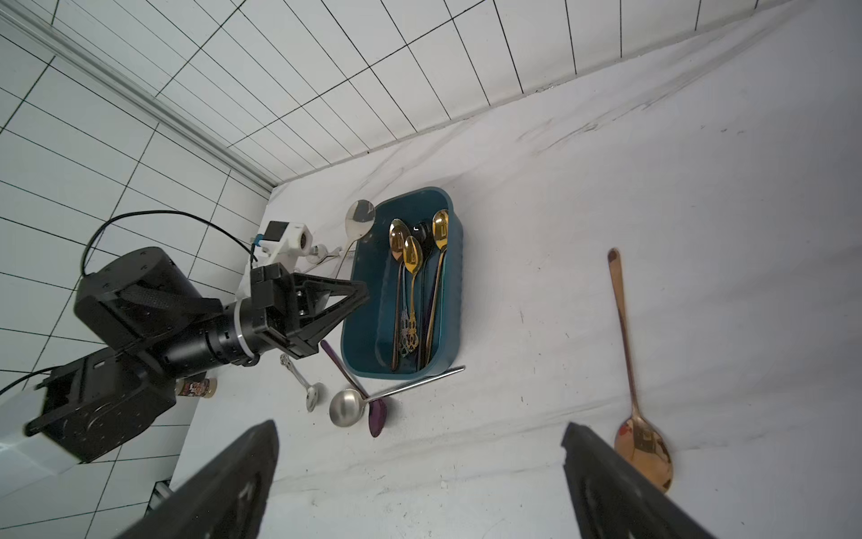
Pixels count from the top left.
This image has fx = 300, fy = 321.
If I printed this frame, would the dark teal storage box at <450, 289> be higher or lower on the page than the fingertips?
In the frame, the dark teal storage box at <450, 289> appears higher than the fingertips.
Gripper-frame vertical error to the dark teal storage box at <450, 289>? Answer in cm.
Shift 9.3 cm down.
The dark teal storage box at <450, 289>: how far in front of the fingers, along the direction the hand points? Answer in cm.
It's 25.1 cm.
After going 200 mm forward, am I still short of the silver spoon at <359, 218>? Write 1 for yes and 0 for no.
1
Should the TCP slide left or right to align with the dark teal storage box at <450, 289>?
Easy: right.
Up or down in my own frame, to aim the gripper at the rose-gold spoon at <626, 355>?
It's down in the gripper's frame.
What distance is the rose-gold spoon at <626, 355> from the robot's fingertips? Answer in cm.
Estimated at 28.1 cm.
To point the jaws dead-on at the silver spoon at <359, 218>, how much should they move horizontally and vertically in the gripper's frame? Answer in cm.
Shift 8.5 cm to the left and 3.9 cm down.
